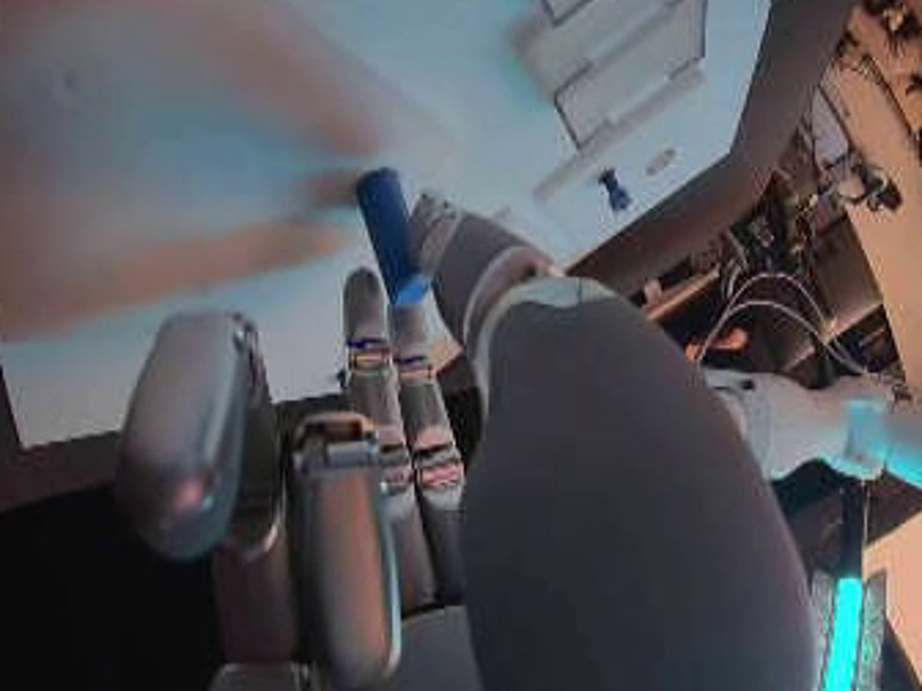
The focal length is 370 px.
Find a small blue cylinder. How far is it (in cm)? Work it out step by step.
Pixel: (380, 196)
Edges: (372, 170), (412, 302)
Span in pixels = sqrt((412 - 372)^2 + (302 - 170)^2) = 138 px
Actual span ≈ 4.6 cm
Distance from the camera = focal length * actual span / span in pixels = 370 * 4.6 / 138 = 12.3 cm
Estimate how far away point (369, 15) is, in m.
0.08
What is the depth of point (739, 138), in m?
0.27
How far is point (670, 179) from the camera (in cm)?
27.5
